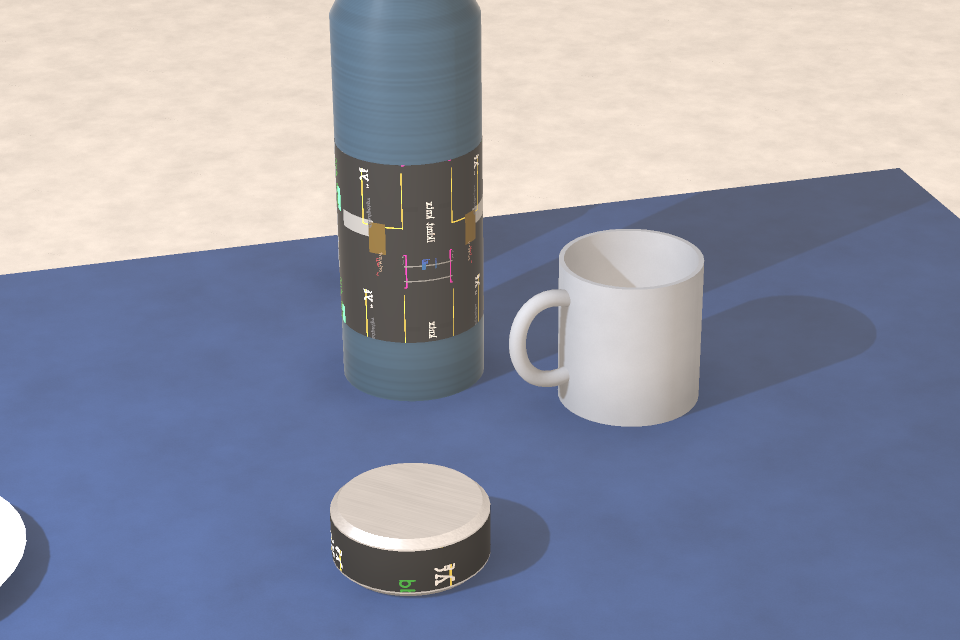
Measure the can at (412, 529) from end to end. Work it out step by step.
Actual size ≈ 8.3 cm
Edges: (331, 529), (490, 529)
Size in pixels = 490 − 331 = 159 px
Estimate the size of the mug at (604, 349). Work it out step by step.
Actual size ≈ 12.1 cm
Edges: (601, 423), (609, 230)
Size in pixels = √((609 − 601)² + (423 − 230)²) = 193 px
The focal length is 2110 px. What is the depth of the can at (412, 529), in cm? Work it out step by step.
Distance from the camera = focal length × actual size / size in pixels = 2110 × 8.3 / 159 = 110.1 cm
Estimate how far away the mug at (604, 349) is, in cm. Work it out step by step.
Distance from the camera = focal length × actual size / size in pixels = 2110 × 12.1 / 193 = 132.3 cm
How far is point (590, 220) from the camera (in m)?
1.53
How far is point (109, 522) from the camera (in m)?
1.17
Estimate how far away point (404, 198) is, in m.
1.23
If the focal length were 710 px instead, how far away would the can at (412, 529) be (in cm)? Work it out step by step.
Distance from the camera = focal length × actual size / size in pixels = 710 × 8.3 / 159 = 37.1 cm
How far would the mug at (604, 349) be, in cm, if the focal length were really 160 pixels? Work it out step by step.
Distance from the camera = focal length × actual size / size in pixels = 160 × 12.1 / 193 = 10.0 cm
